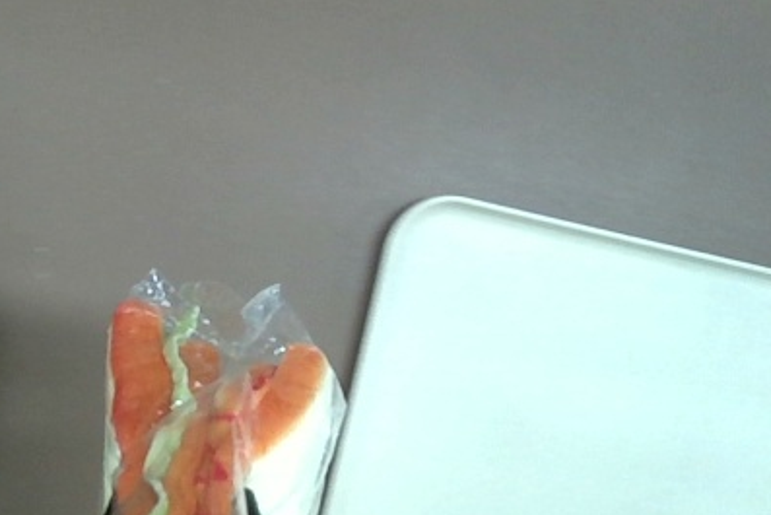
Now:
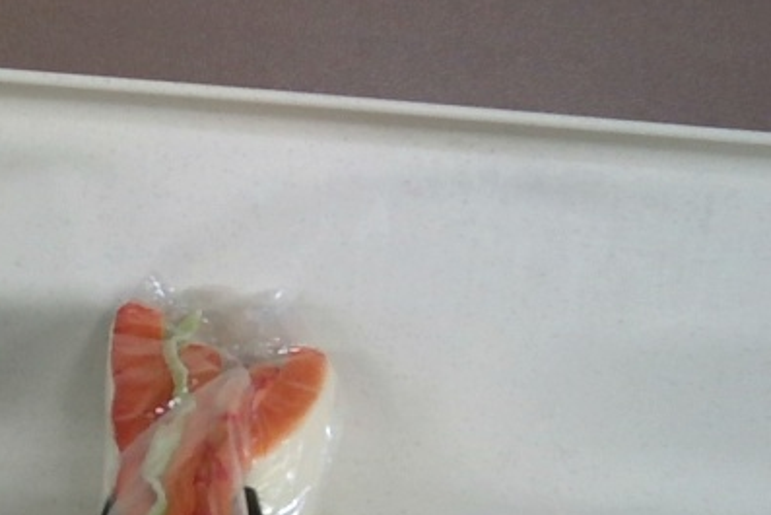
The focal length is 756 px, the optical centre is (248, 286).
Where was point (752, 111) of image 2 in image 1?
out of view
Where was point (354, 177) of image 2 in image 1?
[632, 273]
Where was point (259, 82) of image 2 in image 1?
[592, 219]
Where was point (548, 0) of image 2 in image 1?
[739, 199]
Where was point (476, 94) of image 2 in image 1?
[696, 240]
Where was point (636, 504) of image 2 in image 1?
[741, 454]
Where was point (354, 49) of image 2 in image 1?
[641, 209]
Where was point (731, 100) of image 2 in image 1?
out of view
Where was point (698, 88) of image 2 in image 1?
out of view
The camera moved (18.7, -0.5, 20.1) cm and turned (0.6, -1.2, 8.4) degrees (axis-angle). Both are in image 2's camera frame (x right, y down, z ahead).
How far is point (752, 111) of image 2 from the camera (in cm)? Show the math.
Same point in image 1: out of view, so can't triangulate
Depth ≈ 20.7 cm
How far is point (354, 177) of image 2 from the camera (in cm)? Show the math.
Same point in image 1: (632, 273)
Lens distortion: small
Without the rotation = (632, 273) rotated by (-0.6, 1.2, -8.4) degrees = (646, 223)
Disparity in x = 646 - 354 = 292 px
Pixels from centre = 646 - 248 = 398 px
Depth = (focal length * move right - pixels from centre * move ahead) / disparity = (756 * 18.7 - 398 * 20.1) / 292 = (14137.2 - 7999.8) / 292 = 6137.4 / 292 = 21.0 cm
